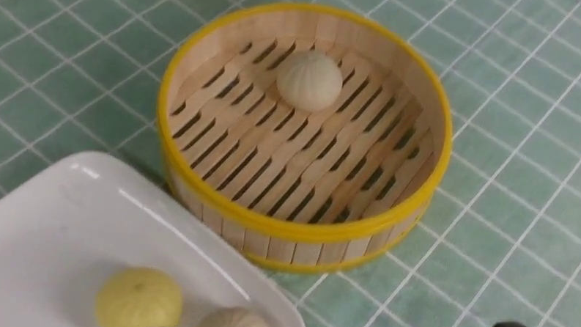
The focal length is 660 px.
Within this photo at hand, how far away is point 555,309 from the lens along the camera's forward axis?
1.641 feet

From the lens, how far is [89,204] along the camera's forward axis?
49.7 centimetres

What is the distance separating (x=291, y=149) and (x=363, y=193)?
0.223 feet

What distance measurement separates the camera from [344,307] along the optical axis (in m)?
0.480

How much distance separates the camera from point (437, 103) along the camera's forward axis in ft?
1.739

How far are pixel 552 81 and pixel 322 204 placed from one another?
0.968ft

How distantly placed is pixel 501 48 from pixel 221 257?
373 mm

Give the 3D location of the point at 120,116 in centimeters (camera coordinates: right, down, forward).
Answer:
(-14.4, -3.9, 56.5)

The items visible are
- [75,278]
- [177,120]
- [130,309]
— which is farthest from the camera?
[177,120]

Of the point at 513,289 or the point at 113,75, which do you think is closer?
the point at 513,289

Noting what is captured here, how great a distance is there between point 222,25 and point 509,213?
0.284 meters

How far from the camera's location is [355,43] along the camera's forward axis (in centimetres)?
58.8

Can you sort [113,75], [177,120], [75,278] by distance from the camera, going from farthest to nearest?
[113,75], [177,120], [75,278]

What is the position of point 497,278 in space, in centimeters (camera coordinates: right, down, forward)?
(16.1, 8.9, 51.1)

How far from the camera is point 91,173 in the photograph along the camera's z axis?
0.507 metres

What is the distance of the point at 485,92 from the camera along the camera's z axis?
2.070 ft

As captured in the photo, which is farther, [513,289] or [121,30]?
[121,30]

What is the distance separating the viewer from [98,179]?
50.7cm

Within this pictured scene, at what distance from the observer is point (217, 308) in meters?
0.461

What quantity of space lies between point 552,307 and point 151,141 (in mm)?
343

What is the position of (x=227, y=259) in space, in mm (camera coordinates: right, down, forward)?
(-45, 69, 473)

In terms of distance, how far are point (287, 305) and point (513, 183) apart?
242mm

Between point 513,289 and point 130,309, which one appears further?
point 513,289
